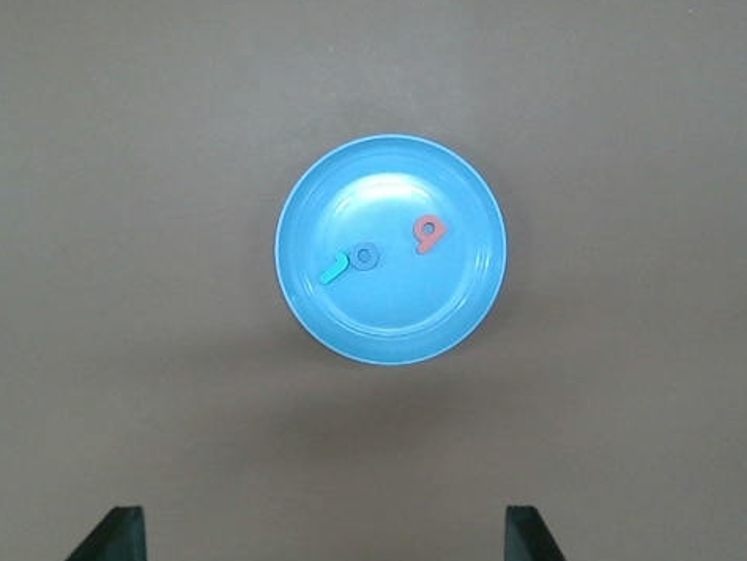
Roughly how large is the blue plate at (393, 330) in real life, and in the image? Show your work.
Actual span ≈ 19.9 cm
Edge pixels: (275, 250), (508, 250)
Span in pixels = 508 - 275 = 233 px
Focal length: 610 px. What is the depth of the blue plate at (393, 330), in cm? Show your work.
Distance from the camera = focal length × actual span / span in pixels = 610 × 19.9 / 233 = 52.1 cm
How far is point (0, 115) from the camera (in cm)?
52.5
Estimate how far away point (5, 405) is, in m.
0.560
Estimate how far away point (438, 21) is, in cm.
51.9
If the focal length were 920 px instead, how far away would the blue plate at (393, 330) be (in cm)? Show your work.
Distance from the camera = focal length × actual span / span in pixels = 920 × 19.9 / 233 = 78.6 cm
